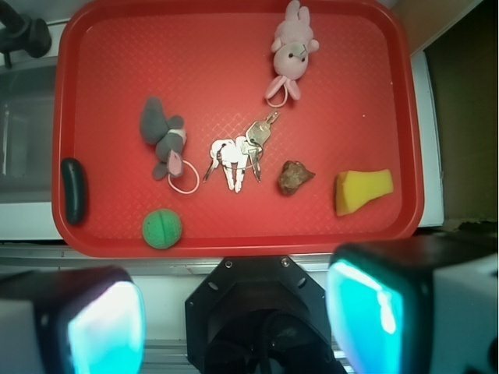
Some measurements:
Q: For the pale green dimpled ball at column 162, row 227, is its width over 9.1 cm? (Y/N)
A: N
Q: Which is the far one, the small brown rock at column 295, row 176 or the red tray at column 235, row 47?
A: The red tray
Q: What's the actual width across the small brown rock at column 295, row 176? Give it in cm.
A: 3.2 cm
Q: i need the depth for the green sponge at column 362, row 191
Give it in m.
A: 0.258 m
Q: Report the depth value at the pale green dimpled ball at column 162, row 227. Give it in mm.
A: 257 mm
